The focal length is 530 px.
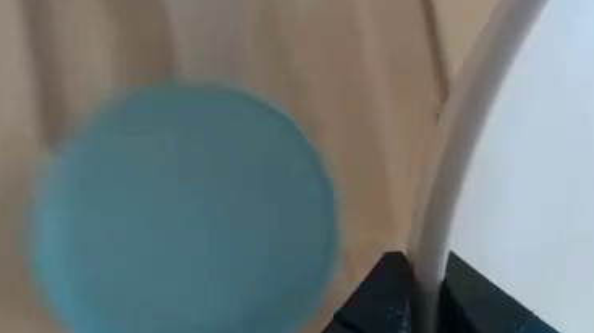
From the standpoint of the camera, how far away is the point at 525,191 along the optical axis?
110 millimetres

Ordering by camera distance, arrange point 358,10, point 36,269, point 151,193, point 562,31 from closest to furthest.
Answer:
point 562,31 < point 36,269 < point 151,193 < point 358,10

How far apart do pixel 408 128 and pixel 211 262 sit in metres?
0.173

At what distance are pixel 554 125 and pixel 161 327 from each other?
0.297 m

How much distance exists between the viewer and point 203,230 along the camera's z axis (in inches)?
14.10

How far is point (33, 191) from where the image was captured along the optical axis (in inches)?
13.59

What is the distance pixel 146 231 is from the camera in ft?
1.155

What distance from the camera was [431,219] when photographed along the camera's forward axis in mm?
91

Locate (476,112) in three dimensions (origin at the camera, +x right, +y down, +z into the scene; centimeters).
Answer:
(3.2, -1.0, 9.0)

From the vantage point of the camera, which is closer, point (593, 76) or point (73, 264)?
point (593, 76)

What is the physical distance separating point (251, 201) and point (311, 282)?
0.225 feet

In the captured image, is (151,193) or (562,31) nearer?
(562,31)

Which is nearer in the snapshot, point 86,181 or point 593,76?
point 593,76

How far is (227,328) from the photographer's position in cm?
35.1

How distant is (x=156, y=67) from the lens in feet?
1.207

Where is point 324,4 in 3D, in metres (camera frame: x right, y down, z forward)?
(0.022, -0.120, 0.395)

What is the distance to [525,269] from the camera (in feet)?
0.370

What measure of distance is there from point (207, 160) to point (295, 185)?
0.061 m

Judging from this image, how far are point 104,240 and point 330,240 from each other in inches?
5.67

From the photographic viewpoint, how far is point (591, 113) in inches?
4.44

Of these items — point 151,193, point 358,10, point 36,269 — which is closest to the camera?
point 36,269

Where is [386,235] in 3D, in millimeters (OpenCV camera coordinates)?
(66, 50, 380)

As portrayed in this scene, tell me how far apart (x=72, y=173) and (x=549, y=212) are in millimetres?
306
